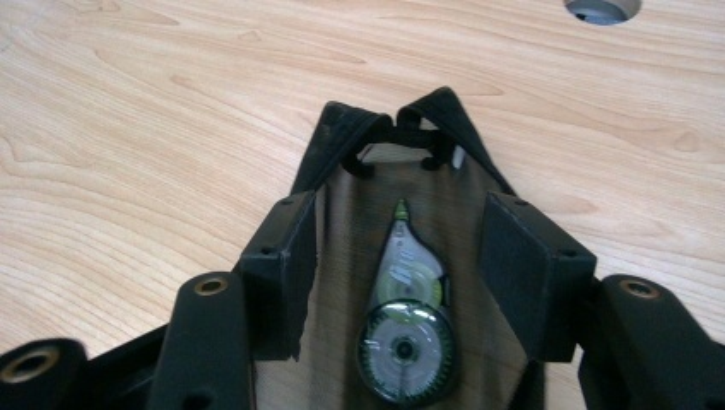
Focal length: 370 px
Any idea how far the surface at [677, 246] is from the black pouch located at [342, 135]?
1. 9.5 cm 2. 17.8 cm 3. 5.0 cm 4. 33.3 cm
2.
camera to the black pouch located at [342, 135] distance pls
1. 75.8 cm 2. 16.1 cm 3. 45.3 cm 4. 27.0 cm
2.
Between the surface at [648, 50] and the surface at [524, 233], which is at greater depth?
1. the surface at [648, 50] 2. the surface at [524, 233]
1.
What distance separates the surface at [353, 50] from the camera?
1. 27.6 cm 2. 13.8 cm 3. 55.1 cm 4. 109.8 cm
1.
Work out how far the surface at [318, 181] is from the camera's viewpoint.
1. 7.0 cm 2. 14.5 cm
2.
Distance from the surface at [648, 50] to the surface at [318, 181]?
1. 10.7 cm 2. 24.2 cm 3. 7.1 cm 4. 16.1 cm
2.
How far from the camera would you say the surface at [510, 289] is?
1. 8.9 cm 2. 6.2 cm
1.
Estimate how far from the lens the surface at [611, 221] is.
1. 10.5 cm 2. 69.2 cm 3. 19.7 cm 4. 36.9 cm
3.
